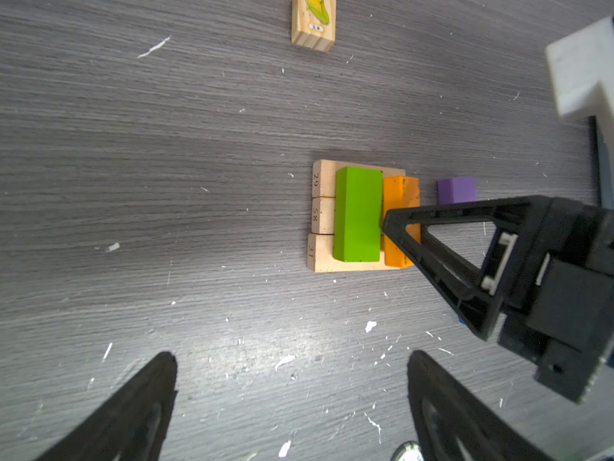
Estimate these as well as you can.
Prompt: Does moving the green brick at column 357, row 237 rightward, as the camera sees it, eat into the gap between it and the purple cube at column 457, row 189?
Response: yes

Prompt: Which side edge, right or left, could the purple cube at column 457, row 189 reach with the shorter sideways trip?
Response: right

